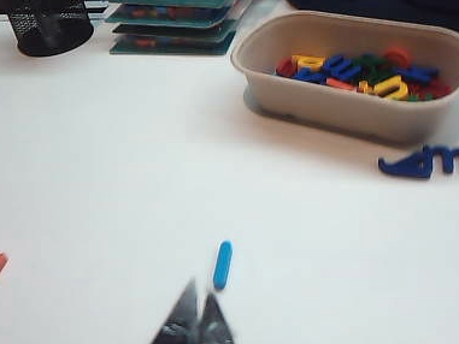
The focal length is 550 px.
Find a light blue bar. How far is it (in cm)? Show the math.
Location: (223, 266)
Endpoints: (216, 292), (228, 241)
Size in pixels = √((228 − 216)² + (292 − 241)²) = 52 px
Real size ≈ 3.2 cm
Distance from the camera = focal length × real size ÷ size in pixels = 550 × 3.2 ÷ 52 = 33.8 cm
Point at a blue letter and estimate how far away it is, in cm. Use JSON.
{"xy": [428, 162], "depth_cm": 38.7}
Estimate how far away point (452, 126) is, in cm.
42.4
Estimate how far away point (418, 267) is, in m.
0.324
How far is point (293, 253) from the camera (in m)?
0.342
